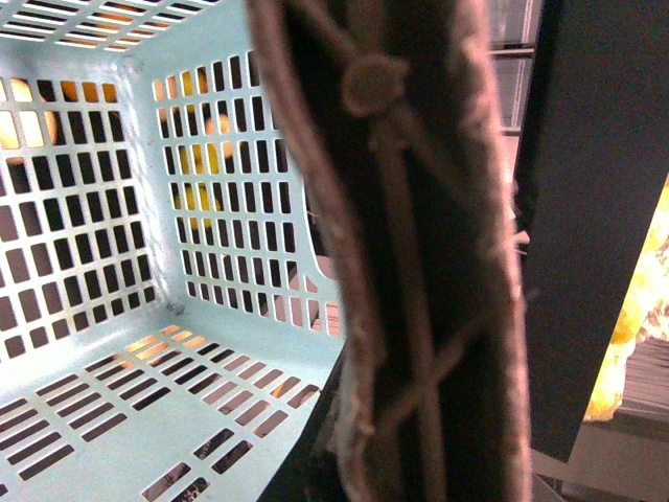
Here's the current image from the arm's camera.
Ranking point (x=162, y=253) and point (x=252, y=177) by distance from the camera, which comes out farther? Reply in plain English.

Of the two, point (x=162, y=253) and point (x=252, y=177), the farther is point (x=162, y=253).

Ranking point (x=125, y=217) and point (x=26, y=416) by distance from the camera, which comes out farther? Reply in plain English.

Of the two, point (x=125, y=217) and point (x=26, y=416), the farther is point (x=125, y=217).

need distance point (x=162, y=253) to point (x=125, y=217)
Round it. Reply in plain English.

The segment joining point (x=162, y=253) and point (x=125, y=217) has a length of 4 cm.

What distance separates point (x=241, y=367) from point (x=252, y=177)? Round it. Reply in plain English.

Point (x=241, y=367) and point (x=252, y=177) sit about 13 cm from each other.

Find the distance between point (x=264, y=225) and point (x=26, y=416). Round it. Reply in plain English.

Taking depth into account, point (x=264, y=225) and point (x=26, y=416) are 18 cm apart.

Need depth of point (x=241, y=367) from the camera. Round it. Reply in plain English.

From the lens, point (x=241, y=367) is about 29 cm away.

